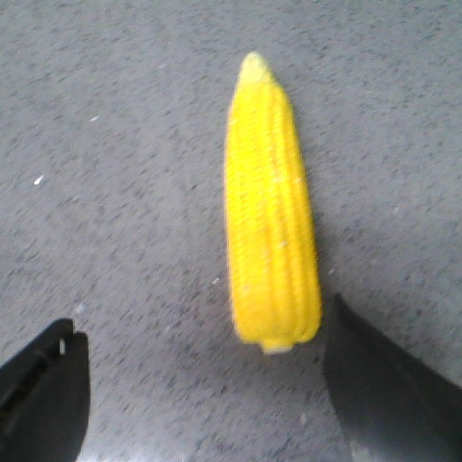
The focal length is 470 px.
> you're the gripper. is the corn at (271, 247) less than 3.2 inches from your fingertips?
Nope
